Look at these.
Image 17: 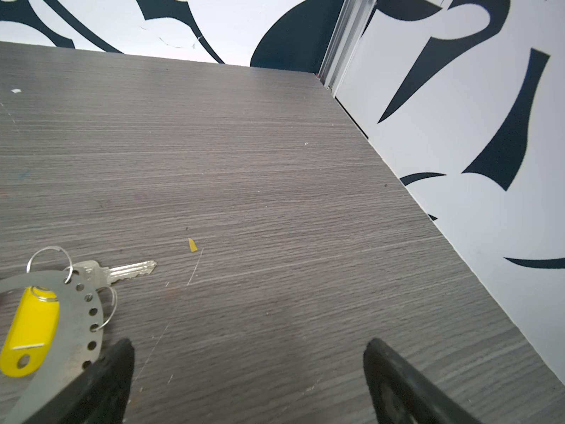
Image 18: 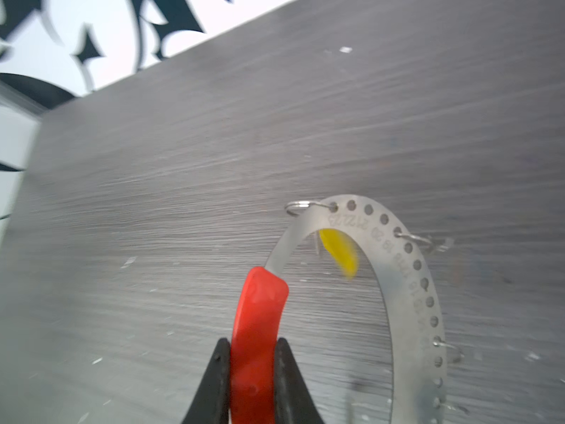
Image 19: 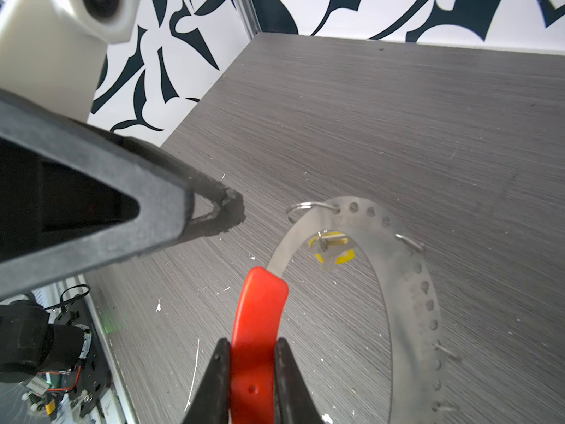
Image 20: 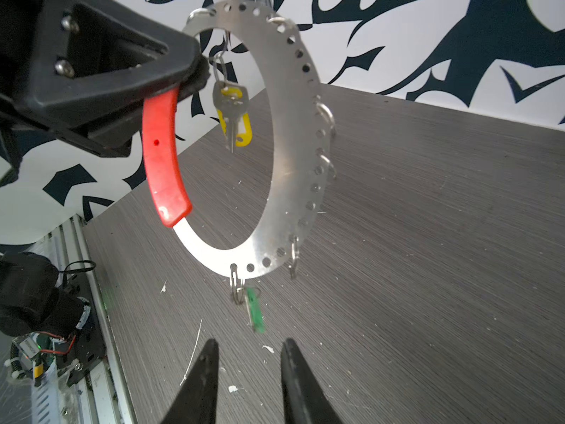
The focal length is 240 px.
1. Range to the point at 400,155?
46.2 cm.
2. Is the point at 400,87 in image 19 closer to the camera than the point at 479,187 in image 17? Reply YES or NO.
NO.
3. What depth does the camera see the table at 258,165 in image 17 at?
24.9 cm.
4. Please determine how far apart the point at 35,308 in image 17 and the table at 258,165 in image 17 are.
19.8 cm.
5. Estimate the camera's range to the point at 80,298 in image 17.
12.3 cm.
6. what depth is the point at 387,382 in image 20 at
26.7 cm.
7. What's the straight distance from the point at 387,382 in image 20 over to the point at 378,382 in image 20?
0.9 cm.
